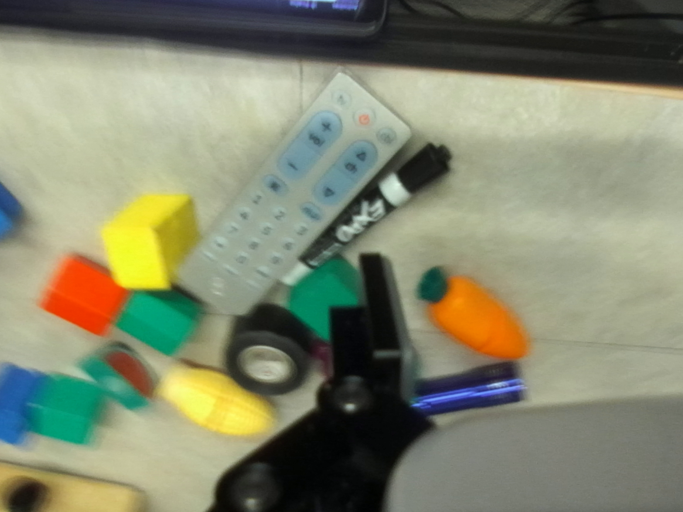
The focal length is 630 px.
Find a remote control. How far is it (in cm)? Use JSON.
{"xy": [348, 134], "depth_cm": 32.0}
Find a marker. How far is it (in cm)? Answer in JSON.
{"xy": [426, 166], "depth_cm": 32.4}
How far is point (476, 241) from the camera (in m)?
0.364
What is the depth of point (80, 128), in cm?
34.1
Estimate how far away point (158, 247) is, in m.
0.341
